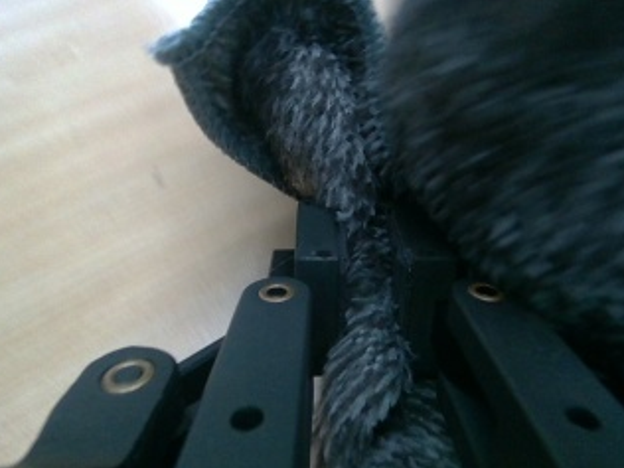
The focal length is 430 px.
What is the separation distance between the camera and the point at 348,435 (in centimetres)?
7.3

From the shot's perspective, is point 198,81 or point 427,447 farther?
point 198,81

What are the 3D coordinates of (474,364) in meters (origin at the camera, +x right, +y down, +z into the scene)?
(0.025, 0.020, 0.065)

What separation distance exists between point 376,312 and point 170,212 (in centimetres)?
8.5

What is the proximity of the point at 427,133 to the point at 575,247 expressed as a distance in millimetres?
31

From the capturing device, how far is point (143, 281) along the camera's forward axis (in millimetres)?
132

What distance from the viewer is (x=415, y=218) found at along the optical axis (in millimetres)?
94

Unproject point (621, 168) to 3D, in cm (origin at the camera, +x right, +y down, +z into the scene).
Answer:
(4.0, -0.8, 5.3)

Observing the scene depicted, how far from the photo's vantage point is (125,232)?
0.141 meters

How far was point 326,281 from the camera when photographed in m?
0.083

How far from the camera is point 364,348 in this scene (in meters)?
0.081

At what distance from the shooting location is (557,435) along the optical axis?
1.81 inches

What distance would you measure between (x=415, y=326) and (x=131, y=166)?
4.66 inches

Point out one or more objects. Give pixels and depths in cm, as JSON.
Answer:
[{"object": "rolled hem", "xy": [360, 295], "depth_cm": 9.1}]

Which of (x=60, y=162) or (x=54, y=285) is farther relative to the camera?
(x=60, y=162)

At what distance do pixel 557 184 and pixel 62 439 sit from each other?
0.072 metres

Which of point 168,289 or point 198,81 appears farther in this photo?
point 168,289

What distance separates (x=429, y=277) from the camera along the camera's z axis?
8.0 cm
